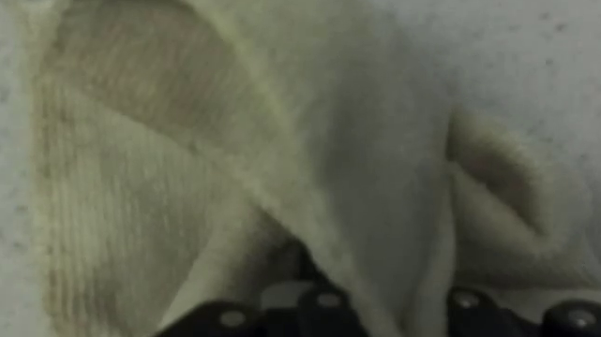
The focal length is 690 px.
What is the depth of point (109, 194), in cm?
16.5
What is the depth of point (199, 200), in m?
0.161
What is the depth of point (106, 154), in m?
0.164
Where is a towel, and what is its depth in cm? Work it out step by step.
Position in the image: (249, 128)
Endpoints: (30, 204), (554, 157)
Size in the image = √((554 - 30)² + (204 - 157)²) = 526 px
Real size ≈ 12.2 cm
Depth = focal length × real size / size in the image = 690 × 12.2 / 526 = 16.0 cm
